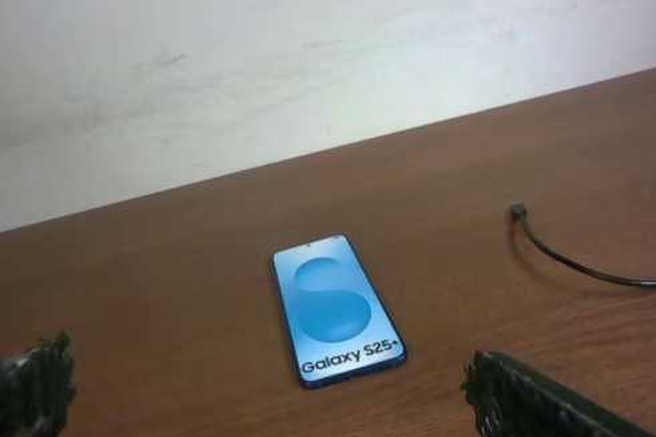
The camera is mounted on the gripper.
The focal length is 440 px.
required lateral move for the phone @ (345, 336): right
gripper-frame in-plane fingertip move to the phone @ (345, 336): right 5.0cm; down 14.7cm
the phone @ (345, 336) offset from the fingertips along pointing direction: 17.9cm
